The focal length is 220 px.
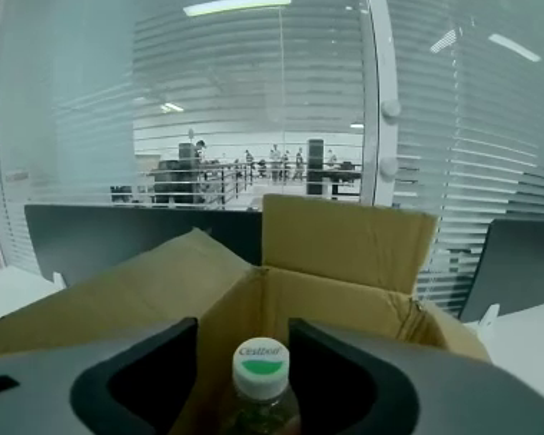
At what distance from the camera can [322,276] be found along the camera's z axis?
23.6 centimetres

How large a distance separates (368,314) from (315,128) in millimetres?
304

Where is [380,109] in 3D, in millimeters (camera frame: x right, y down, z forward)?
(179, -172, 318)

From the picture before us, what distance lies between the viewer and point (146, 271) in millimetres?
176

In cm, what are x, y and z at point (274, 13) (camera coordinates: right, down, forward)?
(1.8, -37.4, 30.9)

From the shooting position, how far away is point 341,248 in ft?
0.716

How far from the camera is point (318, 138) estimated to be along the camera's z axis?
0.376 m

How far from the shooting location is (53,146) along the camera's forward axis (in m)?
0.395

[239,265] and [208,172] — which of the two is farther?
[208,172]

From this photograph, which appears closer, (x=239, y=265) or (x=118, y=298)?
(x=118, y=298)

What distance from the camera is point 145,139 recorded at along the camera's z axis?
1.298ft

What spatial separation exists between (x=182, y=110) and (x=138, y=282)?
0.351 m

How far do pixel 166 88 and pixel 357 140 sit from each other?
0.384 metres

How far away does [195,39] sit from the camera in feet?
1.080

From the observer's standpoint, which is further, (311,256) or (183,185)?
(183,185)

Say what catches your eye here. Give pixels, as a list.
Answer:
- green-capped bottle (261, 404)

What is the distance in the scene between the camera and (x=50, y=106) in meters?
0.362

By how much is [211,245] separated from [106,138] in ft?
1.318
